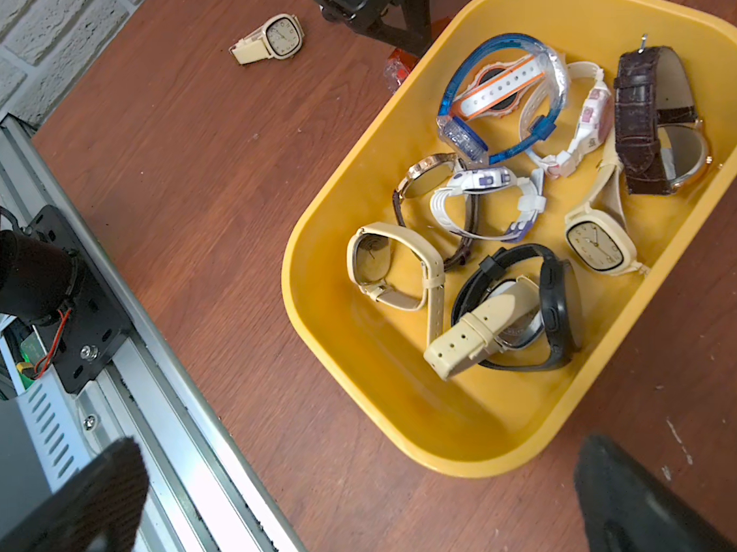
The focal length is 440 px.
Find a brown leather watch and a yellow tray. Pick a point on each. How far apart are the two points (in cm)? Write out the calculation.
Brown leather watch: pixel (651, 83), depth ≈ 21.1 cm
Yellow tray: pixel (473, 425), depth ≈ 24.1 cm
Gap across the image ≈ 18.5 cm
Depth gap = 24.1 - 21.1 = 3.0 cm
Straight-line distance = sqrt(gap across the image^2 + depth gap^2) = sqrt(18.5^2 + 3.0^2) = 18.7 cm
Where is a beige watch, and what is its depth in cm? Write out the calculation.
Position in the image: (277, 39)
Edges: (242, 64), (299, 24)
Apparent size = sqrt((299 - 242)^2 + (64 - 24)^2) = 70 px
Physical size ≈ 6.6 cm
Depth = focal length * physical size / apparent size = 440 * 6.6 / 70 = 41.5 cm
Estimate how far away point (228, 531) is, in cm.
27.8
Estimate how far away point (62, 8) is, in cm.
56.7
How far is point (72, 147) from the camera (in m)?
0.493
